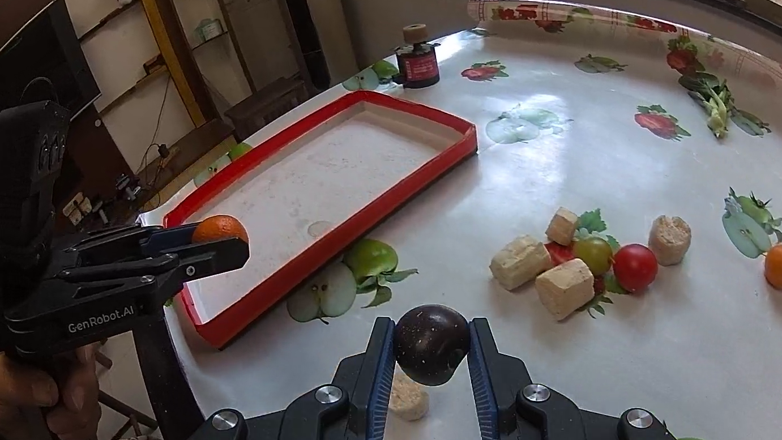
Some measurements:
Knock the beige chunk at pixel (409,396) into the red tomato at pixel (635,266): which way does the red tomato at pixel (635,266) go on camera, right or left?
right
Would the dark plum at pixel (432,344) take up more of the picture if it were relocated to the red tomato at pixel (635,266)'s position?
no
In the picture, if the dark plum at pixel (432,344) slid a little to the left, would the sideways gap between the dark plum at pixel (432,344) and the green tomato at pixel (594,255) widen?
yes
Where should a robot be, left or right of the red tomato at pixel (635,266), to pull it away from the side edge of the picture it's nearest?
left
Trimming a strip off just one side edge, which side, right or left, would you crop to cut out the green tomato at pixel (594,255) but keep the beige chunk at pixel (409,396)?
right
Suppose the dark plum at pixel (432,344) were placed in the beige chunk at pixel (409,396)'s spot. Would it appear larger in the camera image than it does now?
no
